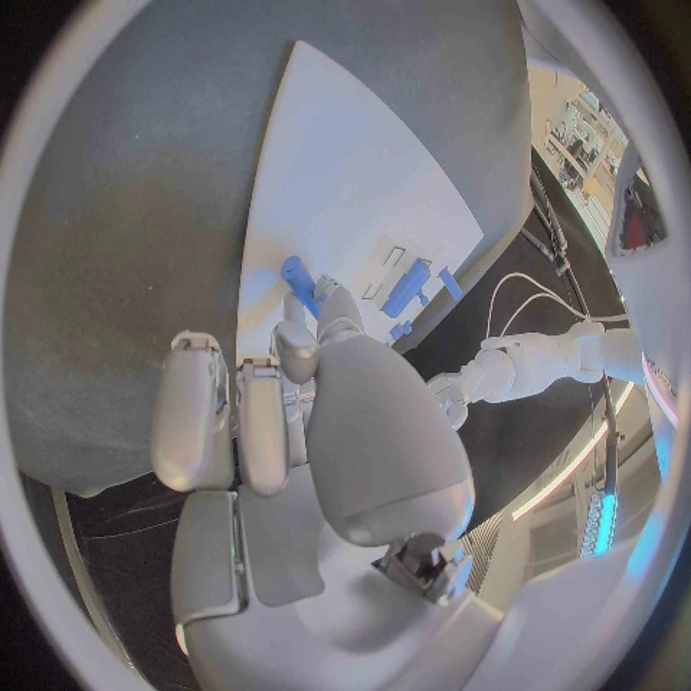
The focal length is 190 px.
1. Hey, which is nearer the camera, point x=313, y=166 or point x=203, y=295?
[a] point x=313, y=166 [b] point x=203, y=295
[a]
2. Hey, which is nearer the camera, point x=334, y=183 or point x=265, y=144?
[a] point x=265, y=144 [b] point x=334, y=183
[a]
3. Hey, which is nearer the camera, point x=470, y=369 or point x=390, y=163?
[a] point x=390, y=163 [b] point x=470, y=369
[a]
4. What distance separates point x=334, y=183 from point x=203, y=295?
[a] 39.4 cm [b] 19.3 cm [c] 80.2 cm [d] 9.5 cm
[d]
